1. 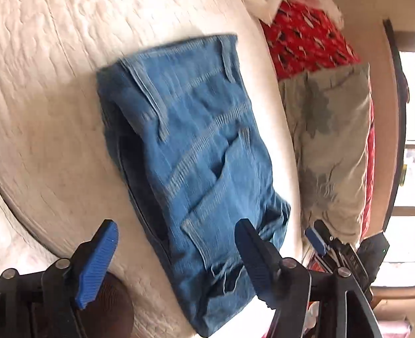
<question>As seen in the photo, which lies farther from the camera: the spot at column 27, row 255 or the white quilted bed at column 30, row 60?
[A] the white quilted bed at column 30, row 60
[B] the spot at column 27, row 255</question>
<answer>B</answer>
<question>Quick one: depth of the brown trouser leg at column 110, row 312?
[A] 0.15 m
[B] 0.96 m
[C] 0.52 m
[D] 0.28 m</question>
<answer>A</answer>
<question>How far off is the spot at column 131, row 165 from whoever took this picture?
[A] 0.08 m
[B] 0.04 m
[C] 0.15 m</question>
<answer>C</answer>
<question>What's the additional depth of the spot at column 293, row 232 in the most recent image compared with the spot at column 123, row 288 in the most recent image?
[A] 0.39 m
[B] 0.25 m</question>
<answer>A</answer>
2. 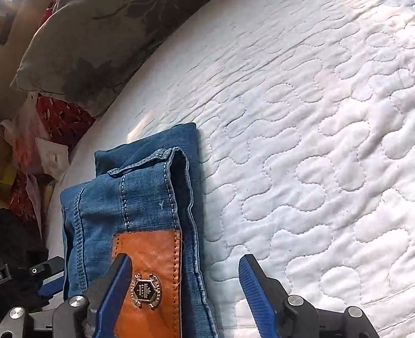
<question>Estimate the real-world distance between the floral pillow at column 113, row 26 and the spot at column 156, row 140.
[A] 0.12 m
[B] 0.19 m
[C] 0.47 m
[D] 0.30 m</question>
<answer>D</answer>
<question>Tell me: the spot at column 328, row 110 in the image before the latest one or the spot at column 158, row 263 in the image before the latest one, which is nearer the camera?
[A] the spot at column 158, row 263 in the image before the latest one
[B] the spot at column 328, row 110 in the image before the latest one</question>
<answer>A</answer>
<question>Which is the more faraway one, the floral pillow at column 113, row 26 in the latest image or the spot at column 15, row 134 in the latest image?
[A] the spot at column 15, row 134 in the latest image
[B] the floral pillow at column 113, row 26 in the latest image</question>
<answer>A</answer>
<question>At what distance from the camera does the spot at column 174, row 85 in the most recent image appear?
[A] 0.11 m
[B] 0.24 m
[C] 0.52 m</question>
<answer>B</answer>
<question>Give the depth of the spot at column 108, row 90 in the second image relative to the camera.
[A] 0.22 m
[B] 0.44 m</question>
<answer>B</answer>
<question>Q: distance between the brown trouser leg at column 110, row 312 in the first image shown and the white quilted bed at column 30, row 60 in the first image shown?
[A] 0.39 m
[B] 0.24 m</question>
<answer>B</answer>
